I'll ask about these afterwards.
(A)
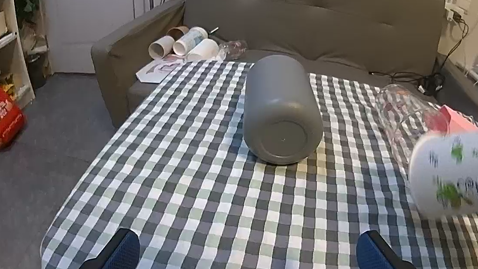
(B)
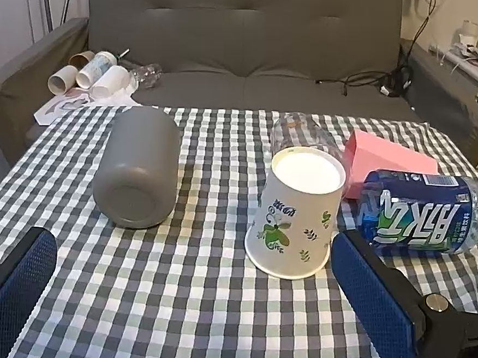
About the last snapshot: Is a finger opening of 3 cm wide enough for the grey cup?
No.

